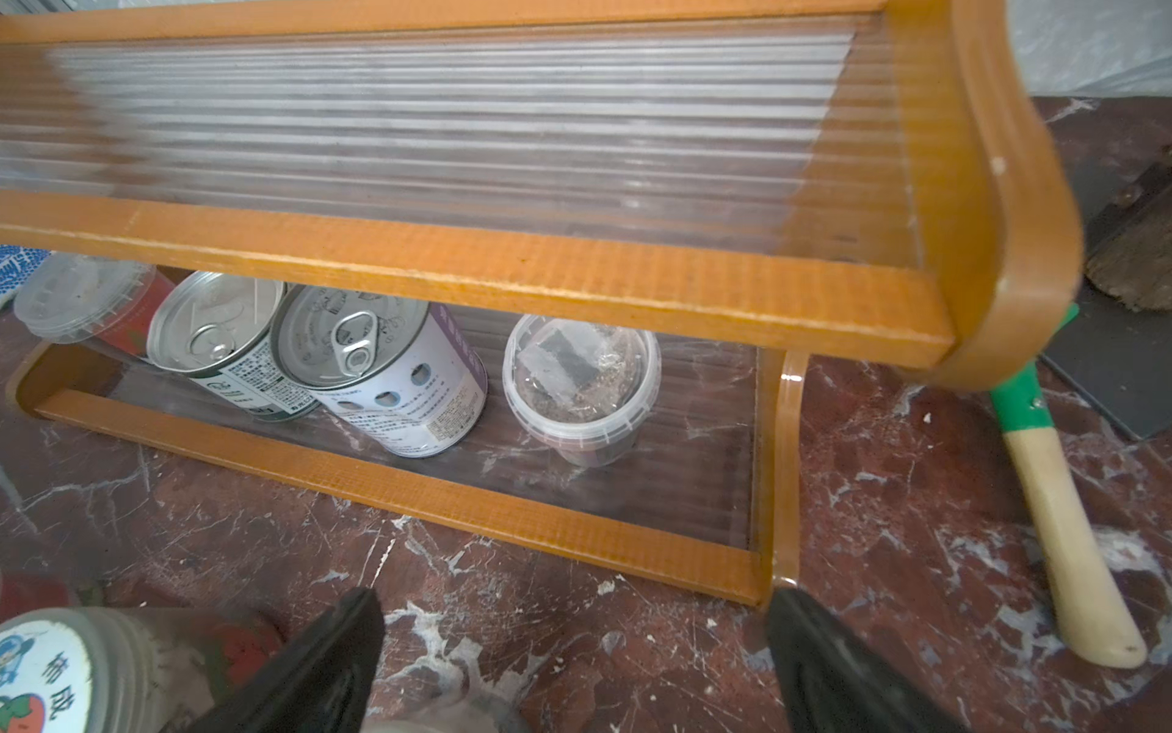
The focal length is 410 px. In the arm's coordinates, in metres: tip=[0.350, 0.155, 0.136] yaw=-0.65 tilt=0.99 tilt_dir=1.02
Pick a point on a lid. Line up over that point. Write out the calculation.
Lid: at (87, 278)
Where the gripper would land: (611, 615)
Error right in the image ≈ -0.311 m
Error up in the image ≈ 0.163 m
Image right, in the arm's axes = (cos(yaw), sin(yaw)) = (cos(-0.65), sin(-0.65)) = (0.796, -0.605)
Image up, in the arm's axes = (-sin(yaw), cos(yaw)) = (0.605, 0.796)
Move = error right × image right + error up × image up = -0.311 × (0.796, -0.605) + 0.163 × (0.605, 0.796) = (-0.149, 0.318) m
Target = tip + move = (0.350, 0.155) + (-0.149, 0.318) = (0.201, 0.473) m
Distance to move = √((-0.149)² + 0.318²) = 0.351 m
Lined up before the move (within 0.02 m)? 0.351 ≥ 0.02, so no
